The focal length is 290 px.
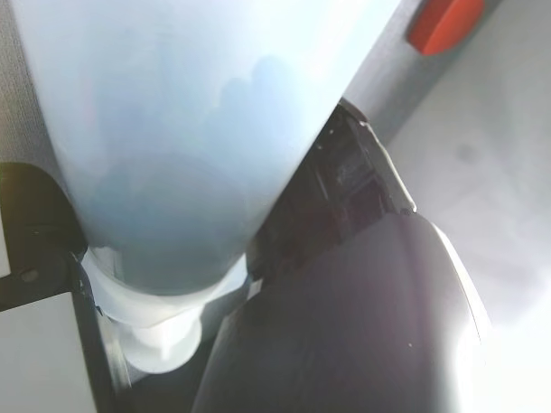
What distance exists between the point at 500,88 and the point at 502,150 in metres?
0.053

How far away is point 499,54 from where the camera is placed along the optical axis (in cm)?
24.0

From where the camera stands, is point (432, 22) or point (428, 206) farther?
point (428, 206)

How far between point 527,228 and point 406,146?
128 mm

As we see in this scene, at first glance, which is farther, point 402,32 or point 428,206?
point 428,206

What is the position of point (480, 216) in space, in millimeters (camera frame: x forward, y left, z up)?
(264, -191, -9)

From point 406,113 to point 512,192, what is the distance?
0.382 feet

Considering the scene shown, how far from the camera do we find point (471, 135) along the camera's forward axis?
10.20 inches

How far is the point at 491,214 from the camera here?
257 mm

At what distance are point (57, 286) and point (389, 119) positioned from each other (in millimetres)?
278

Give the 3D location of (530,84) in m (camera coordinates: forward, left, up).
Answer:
(0.229, -0.207, 0.099)

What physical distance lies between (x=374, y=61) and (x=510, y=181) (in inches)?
6.42

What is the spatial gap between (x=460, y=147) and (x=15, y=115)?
0.309 m

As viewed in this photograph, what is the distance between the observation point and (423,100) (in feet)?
0.906

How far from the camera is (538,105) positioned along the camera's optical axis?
8.92 inches

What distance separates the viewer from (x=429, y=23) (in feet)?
0.602

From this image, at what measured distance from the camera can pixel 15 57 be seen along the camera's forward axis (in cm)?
9.7

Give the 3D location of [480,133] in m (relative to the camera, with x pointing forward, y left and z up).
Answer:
(0.255, -0.182, 0.065)

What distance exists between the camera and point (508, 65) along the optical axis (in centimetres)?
23.7

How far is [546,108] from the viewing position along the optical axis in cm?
22.3
